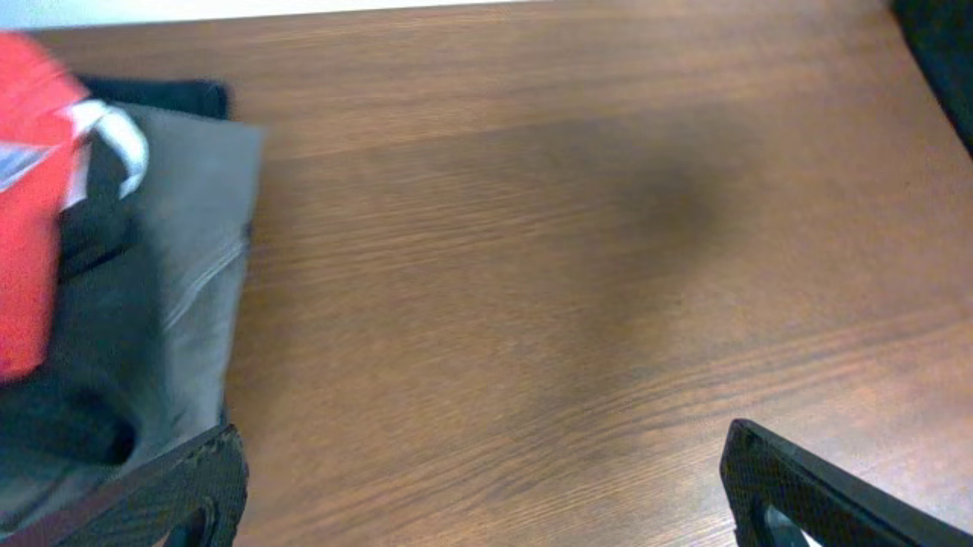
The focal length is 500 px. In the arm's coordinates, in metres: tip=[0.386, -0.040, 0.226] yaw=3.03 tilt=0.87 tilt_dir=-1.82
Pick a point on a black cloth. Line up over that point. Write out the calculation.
Black cloth: at (198, 98)
Going straight down, the gripper lands at: (423, 474)
Gap right in the picture ≈ -0.180 m
Gap up in the picture ≈ 0.248 m
Picture right, in the arm's axes = (cos(yaw), sin(yaw)) = (cos(3.03), sin(3.03)) = (-0.994, 0.111)
Picture up, in the arm's axes = (-sin(yaw), cos(yaw)) = (-0.111, -0.994)
Move = gap right * picture right + gap up * picture up = -0.180 * (-0.994, 0.111) + 0.248 * (-0.111, -0.994) = (0.151, -0.266) m
Target = tip + move = (0.386, -0.040) + (0.151, -0.266) = (0.537, -0.306) m
Distance to move = sqrt(0.151^2 + (-0.266)^2) = 0.306 m
Lined up to begin with (within 0.02 m)? 0.306 >= 0.02, so no
